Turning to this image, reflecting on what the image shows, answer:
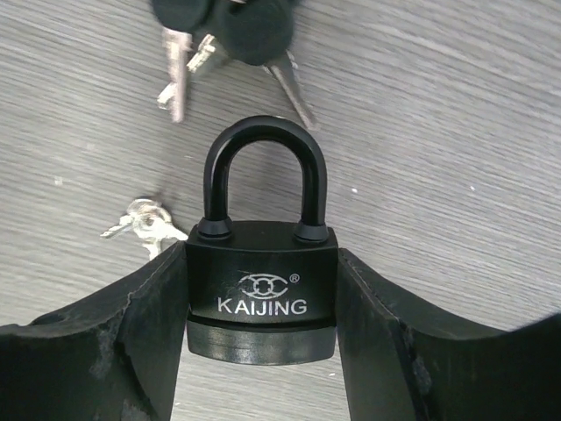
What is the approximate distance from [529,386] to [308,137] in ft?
0.308

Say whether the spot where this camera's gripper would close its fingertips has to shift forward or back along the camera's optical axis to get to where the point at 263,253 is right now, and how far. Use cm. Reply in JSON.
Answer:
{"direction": "back", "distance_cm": 2.7}

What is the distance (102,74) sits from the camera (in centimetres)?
15.5

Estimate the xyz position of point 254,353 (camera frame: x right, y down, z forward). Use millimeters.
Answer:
(-9, 49, 130)

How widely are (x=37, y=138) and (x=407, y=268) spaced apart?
0.186m

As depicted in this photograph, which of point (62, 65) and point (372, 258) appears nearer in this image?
point (62, 65)

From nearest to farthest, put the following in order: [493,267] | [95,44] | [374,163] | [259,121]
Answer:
[259,121] < [95,44] < [374,163] < [493,267]

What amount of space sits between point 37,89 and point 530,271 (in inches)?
9.93

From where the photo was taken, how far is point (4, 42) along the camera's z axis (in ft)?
0.487

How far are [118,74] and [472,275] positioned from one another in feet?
0.644

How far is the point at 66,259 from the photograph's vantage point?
0.605ft

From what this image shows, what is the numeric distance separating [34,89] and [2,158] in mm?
36

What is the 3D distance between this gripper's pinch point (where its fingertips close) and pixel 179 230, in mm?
53

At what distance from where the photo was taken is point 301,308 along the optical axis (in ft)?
0.423

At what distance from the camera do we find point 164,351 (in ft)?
0.331

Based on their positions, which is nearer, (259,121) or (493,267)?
(259,121)

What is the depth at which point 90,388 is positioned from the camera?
61 mm

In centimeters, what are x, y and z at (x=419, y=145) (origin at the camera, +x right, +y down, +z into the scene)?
(6.3, -3.0, 17.3)

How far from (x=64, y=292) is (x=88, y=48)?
0.394ft

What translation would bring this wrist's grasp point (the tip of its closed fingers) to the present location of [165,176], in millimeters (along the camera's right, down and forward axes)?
(-46, -33, 23)

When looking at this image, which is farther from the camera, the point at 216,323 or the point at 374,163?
the point at 374,163

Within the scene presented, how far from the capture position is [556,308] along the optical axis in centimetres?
21.0

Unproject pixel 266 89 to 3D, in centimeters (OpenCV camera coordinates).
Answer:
(-0.6, -5.1, 16.1)

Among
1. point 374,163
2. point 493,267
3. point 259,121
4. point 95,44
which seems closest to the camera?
point 259,121

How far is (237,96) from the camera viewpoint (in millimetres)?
161

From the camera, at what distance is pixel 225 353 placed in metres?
0.131

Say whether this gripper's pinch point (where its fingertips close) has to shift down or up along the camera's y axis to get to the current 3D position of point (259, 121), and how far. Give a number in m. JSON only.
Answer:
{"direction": "up", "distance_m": 0.046}
